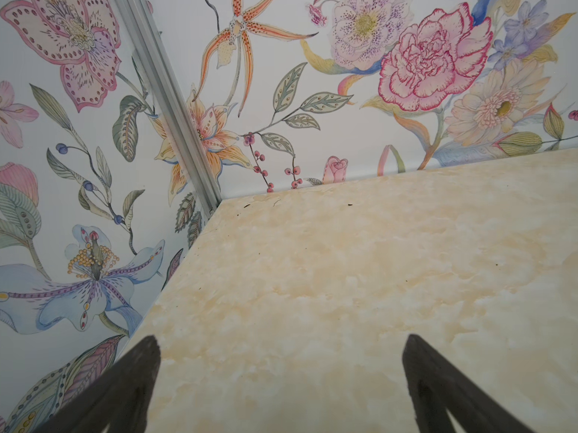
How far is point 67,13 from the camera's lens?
300 millimetres

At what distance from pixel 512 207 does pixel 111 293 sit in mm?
514

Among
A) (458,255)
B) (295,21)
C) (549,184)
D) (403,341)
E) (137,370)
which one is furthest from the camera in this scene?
(295,21)

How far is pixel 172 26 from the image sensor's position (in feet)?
1.315

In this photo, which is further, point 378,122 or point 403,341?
point 378,122

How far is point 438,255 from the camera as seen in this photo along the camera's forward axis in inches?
10.87

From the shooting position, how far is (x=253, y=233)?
15.40 inches

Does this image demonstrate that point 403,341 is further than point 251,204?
No

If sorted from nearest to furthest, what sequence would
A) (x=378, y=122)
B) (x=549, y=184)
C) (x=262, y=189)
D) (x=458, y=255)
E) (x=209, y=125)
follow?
1. (x=458, y=255)
2. (x=549, y=184)
3. (x=378, y=122)
4. (x=209, y=125)
5. (x=262, y=189)

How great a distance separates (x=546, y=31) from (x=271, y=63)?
15.58 inches

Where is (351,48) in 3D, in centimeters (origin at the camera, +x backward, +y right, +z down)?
(-39.0, 9.8, -25.0)

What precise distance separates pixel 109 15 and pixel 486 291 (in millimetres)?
578

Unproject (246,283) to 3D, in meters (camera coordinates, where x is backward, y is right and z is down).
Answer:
(-0.308, -0.053, 0.077)

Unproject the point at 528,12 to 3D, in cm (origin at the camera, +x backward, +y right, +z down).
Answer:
(-34.4, 32.9, -26.4)

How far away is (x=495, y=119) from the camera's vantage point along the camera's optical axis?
418 millimetres

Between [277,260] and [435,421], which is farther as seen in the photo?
[277,260]

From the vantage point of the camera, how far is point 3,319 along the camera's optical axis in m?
0.225

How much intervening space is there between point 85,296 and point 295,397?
269 millimetres

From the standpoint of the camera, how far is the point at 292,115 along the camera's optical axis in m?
0.452

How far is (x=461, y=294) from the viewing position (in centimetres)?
23.5

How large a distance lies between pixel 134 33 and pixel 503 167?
23.81 inches

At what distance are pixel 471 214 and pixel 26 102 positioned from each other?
0.522 m

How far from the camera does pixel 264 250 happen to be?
0.352 metres
